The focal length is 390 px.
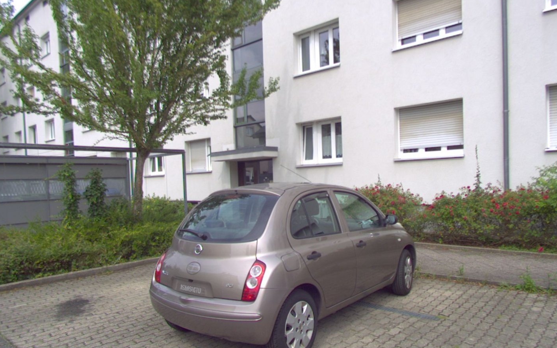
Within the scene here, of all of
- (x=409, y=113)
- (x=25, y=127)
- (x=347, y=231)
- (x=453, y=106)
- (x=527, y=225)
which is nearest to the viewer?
(x=347, y=231)

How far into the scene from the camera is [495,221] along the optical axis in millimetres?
7314

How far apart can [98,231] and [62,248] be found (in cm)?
100

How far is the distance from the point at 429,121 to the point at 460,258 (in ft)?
14.1

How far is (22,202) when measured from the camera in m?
10.0

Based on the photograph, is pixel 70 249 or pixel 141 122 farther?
pixel 141 122

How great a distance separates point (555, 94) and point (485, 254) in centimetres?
386

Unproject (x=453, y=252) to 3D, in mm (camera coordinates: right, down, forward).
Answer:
(3287, 1426, 7273)

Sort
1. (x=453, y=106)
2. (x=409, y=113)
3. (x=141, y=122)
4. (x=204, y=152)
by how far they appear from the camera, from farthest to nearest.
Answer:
(x=204, y=152), (x=409, y=113), (x=453, y=106), (x=141, y=122)

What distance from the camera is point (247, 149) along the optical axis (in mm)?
13069

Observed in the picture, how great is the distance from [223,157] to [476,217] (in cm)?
879

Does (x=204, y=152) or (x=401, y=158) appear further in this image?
(x=204, y=152)

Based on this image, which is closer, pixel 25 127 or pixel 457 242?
pixel 457 242

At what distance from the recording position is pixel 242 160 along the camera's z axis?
44.9ft

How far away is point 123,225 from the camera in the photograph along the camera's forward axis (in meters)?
8.40

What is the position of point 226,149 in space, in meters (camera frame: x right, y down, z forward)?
(-1.96, -0.88, 14.88)

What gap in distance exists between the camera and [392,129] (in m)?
10.4

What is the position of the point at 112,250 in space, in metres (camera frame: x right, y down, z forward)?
(-3.22, 1.44, 7.64)

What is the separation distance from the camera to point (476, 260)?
655 cm

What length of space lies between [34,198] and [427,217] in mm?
10043

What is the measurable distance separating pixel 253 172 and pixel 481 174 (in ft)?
31.1

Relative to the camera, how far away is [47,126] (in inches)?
1090

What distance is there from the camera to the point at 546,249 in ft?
22.7
